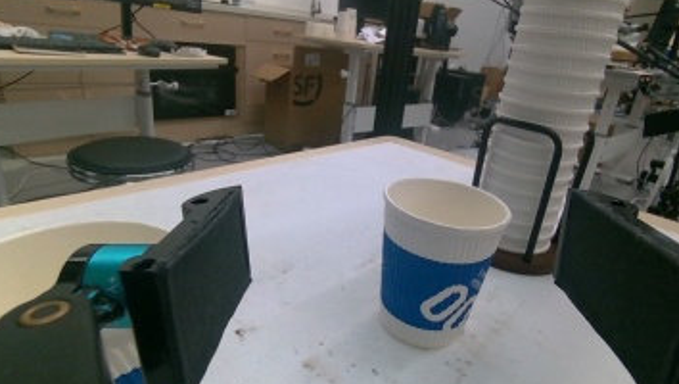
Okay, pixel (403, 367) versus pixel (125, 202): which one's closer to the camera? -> pixel (403, 367)
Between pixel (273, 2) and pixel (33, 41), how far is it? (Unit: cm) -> approximately 234.8 cm
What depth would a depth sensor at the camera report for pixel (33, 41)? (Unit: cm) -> approximately 133.7 cm
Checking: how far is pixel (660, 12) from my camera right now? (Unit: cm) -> approximately 253.3 cm
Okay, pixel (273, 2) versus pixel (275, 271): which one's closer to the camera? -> pixel (275, 271)
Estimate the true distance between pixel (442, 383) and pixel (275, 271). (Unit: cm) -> approximately 15.2 cm
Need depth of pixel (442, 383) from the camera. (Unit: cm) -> approximately 23.6 cm
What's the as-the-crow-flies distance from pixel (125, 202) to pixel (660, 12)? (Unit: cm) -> approximately 328.6 cm
